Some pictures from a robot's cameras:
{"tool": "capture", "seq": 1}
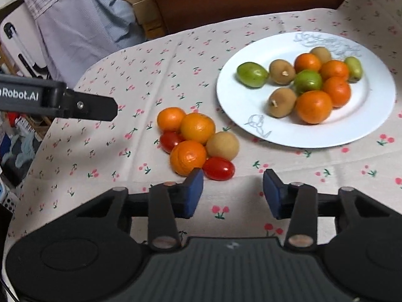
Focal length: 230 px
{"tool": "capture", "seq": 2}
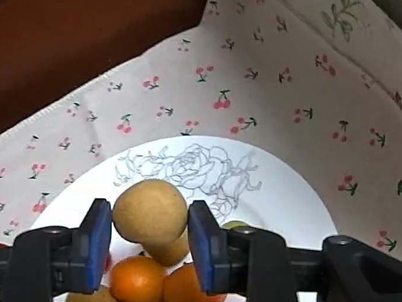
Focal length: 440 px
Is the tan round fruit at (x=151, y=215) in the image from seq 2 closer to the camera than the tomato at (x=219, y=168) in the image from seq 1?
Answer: Yes
